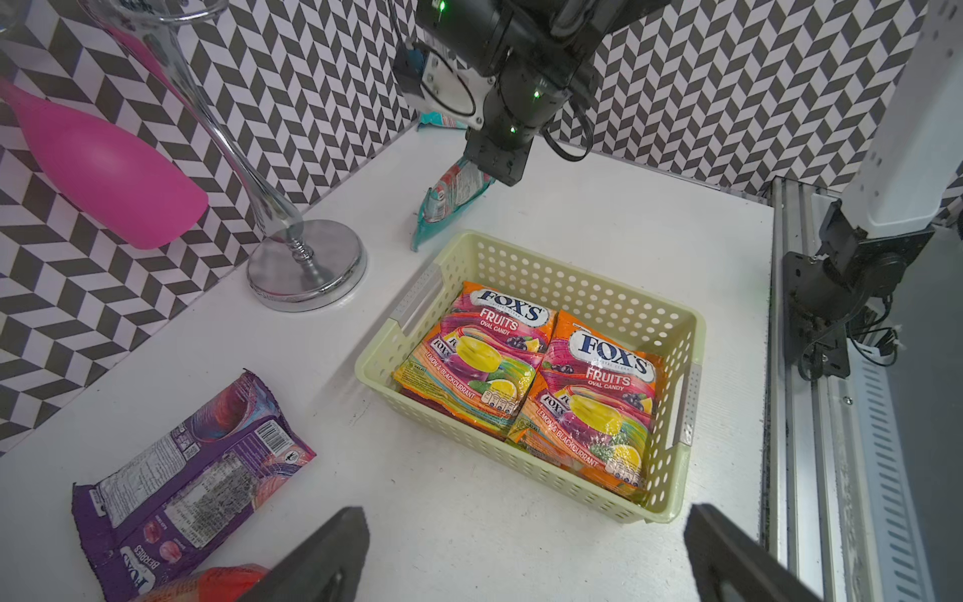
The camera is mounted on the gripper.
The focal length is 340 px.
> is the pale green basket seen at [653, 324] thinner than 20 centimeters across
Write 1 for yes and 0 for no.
0
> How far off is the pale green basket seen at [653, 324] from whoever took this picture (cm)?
38.0 centimeters
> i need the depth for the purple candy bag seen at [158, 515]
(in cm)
28.9 centimeters
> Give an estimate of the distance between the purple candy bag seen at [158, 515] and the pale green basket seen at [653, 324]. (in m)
0.497 meters
